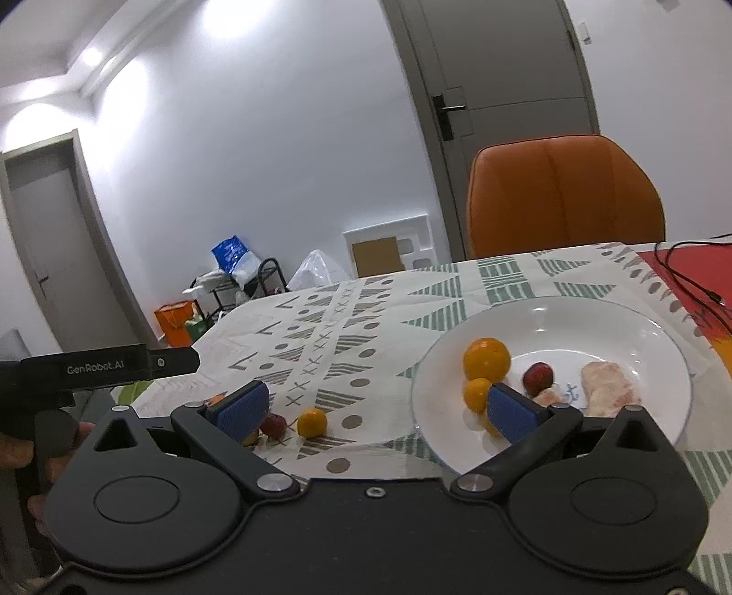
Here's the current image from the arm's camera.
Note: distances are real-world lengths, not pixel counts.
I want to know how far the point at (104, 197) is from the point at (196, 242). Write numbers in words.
one hundred five centimetres
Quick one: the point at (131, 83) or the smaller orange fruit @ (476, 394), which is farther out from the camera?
the point at (131, 83)
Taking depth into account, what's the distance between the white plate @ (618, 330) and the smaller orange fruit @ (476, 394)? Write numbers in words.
fourteen centimetres
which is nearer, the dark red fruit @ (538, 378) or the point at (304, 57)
the dark red fruit @ (538, 378)
